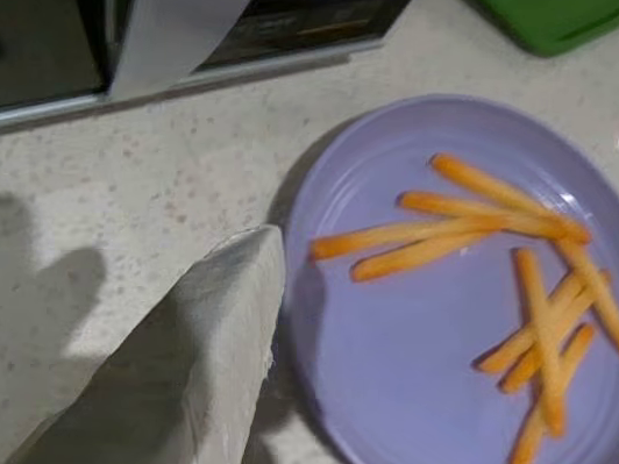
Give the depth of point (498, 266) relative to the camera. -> 32.9 centimetres
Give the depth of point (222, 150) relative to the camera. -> 31.2 centimetres
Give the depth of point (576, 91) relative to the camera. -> 38.8 centimetres
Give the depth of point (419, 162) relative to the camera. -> 33.2 centimetres
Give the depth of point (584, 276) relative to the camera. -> 33.5 centimetres
